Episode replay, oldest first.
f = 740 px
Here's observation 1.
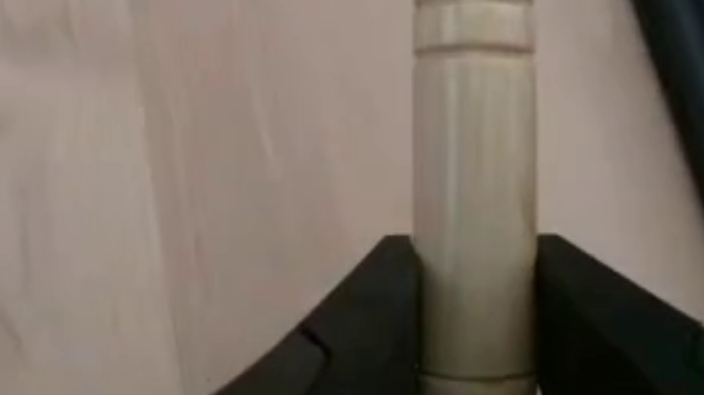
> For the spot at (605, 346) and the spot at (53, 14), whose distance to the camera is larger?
It would be the spot at (53, 14).
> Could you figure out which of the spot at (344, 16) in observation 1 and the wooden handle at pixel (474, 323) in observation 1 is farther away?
I think the spot at (344, 16) in observation 1.
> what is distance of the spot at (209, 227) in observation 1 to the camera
Roughly 19.9 cm from the viewpoint.
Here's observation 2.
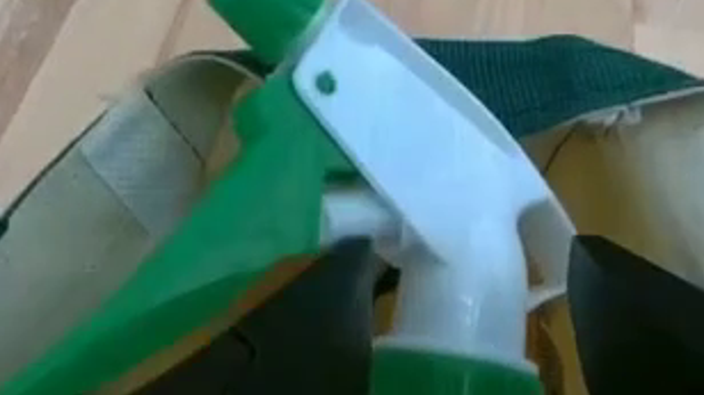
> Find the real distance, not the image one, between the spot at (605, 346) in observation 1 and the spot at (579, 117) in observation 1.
~16.3 cm
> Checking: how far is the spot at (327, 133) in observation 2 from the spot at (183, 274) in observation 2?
That's roughly 2.8 cm.
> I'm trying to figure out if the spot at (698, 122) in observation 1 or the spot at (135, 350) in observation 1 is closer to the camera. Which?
The spot at (135, 350) in observation 1.
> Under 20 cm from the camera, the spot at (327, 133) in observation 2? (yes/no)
yes
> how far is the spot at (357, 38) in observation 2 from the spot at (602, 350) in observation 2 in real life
My estimate is 5.5 cm.
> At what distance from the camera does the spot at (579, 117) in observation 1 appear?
Approximately 22.5 cm.
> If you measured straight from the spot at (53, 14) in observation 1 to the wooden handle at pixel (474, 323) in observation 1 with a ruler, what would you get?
Just about 16.5 cm.
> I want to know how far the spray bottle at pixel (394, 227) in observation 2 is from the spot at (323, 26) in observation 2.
Estimated: 3.1 cm.
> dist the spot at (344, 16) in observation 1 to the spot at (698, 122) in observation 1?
Around 11.4 cm, point to point.
